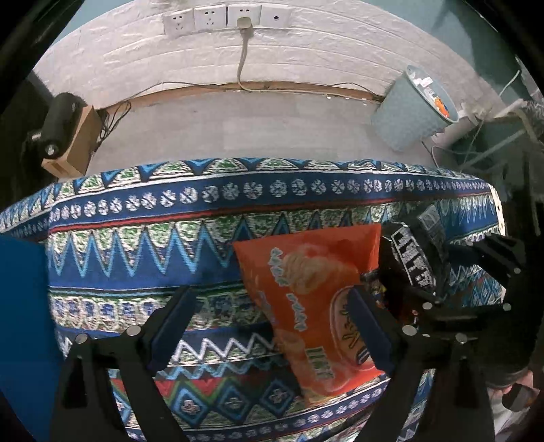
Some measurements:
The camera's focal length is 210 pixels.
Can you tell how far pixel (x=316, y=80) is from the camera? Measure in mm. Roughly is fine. 585 mm
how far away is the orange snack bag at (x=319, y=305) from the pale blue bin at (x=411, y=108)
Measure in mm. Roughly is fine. 653 mm
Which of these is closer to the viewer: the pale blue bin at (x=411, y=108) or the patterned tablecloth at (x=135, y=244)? the patterned tablecloth
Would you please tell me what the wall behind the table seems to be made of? White-painted brick
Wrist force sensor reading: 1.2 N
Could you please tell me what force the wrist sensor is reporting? 1.2 N
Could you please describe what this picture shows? A robot's dark gripper is over a table with a blue patterned cloth and an orange snack bag on it, with a bin and a white wall with power outlets in the background.
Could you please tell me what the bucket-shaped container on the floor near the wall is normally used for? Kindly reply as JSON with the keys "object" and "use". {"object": "bin", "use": "holding rubbish"}
